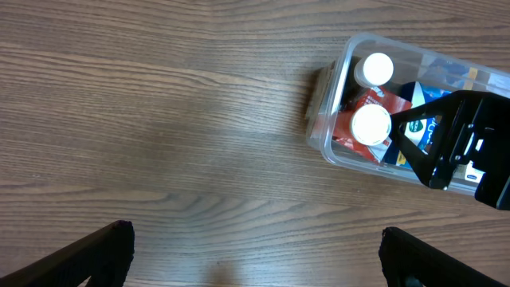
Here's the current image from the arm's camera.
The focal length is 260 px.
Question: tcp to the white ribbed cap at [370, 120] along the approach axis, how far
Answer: 0.13 metres.

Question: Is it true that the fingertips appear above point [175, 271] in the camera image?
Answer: Yes.

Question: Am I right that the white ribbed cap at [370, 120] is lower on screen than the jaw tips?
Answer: No.

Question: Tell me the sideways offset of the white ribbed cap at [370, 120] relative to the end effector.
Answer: 0.09 metres to the right.

